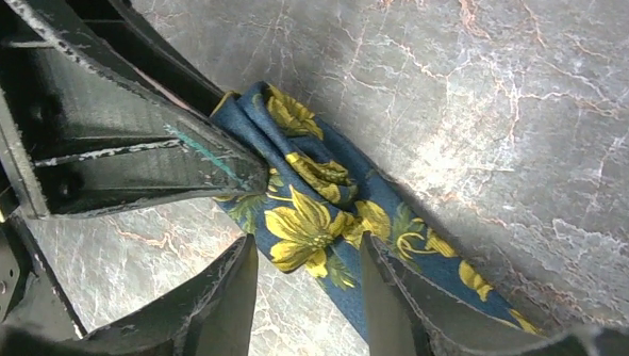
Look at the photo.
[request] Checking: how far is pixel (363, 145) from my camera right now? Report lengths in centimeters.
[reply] Around 18.5 cm.
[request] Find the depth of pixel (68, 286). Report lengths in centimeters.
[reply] Around 32.2 cm.
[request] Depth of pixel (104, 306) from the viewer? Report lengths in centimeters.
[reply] Around 29.6 cm.
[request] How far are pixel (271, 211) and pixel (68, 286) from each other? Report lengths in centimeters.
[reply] Around 22.6 cm.
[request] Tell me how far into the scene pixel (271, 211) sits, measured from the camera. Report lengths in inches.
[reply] Around 6.9 in.
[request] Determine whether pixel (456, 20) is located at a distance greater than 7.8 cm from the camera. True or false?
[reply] True.
